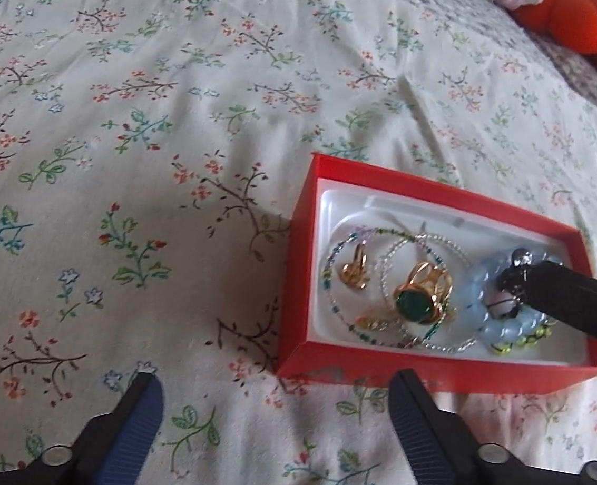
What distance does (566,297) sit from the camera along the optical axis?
11.5 cm

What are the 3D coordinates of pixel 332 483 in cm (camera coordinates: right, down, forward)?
(1.7, 11.1, 15.3)

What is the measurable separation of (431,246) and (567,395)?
5.91 inches

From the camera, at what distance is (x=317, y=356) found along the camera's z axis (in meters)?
0.142

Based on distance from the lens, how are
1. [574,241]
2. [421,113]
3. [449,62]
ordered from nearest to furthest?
[574,241] → [421,113] → [449,62]

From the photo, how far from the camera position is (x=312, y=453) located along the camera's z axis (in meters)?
0.159

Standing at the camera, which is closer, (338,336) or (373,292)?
(338,336)

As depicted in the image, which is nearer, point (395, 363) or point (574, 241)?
point (395, 363)

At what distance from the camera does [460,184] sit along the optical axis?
0.881 ft

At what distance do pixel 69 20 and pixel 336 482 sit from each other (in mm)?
454

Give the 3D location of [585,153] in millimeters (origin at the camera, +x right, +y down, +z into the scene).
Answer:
(381, -125, 398)

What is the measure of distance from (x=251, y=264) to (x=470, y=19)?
0.471 meters

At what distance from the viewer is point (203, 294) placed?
0.181 metres

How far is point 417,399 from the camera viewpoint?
9.1 centimetres

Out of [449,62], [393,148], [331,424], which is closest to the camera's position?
[331,424]

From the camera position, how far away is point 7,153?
18.7 centimetres

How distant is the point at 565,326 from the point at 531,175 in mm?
184

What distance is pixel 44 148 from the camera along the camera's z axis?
0.195 metres

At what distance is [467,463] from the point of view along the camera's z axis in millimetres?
68

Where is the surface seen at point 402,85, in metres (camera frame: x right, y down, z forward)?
(0.104, -0.156, 0.351)

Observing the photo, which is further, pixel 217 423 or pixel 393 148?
pixel 393 148

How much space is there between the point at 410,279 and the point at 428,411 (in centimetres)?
8.1

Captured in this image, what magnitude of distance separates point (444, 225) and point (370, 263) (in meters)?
0.052
